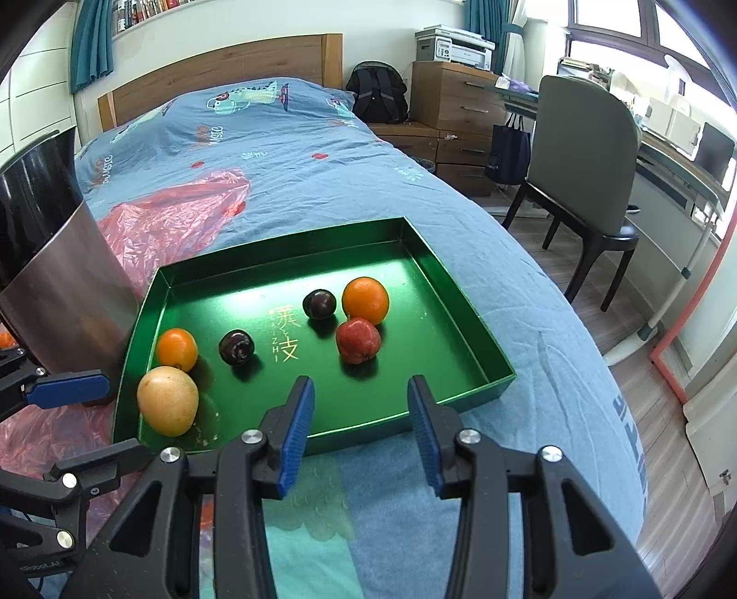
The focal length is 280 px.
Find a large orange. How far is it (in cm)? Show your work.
Location: (364, 296)
Edges: (343, 292), (389, 306)
Size in the image = √((389 - 343)² + (306 - 292)²) = 48 px
True size ≈ 3.8 cm
Distance from the camera = focal length · true size / size in the image = 280 · 3.8 / 48 = 22.2 cm
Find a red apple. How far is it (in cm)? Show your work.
Location: (357, 337)
Edges: (349, 319), (366, 360)
Size in the image = √((366 - 349)² + (360 - 319)²) = 44 px
True size ≈ 3.2 cm
Distance from the camera = focal length · true size / size in the image = 280 · 3.2 / 44 = 20.4 cm
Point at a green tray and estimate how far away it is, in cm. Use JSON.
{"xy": [254, 285], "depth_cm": 28.1}
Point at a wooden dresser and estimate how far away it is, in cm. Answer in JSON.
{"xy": [456, 107], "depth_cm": 119.4}
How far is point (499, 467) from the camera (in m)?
0.060
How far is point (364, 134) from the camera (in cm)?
82.0
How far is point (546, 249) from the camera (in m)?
1.248
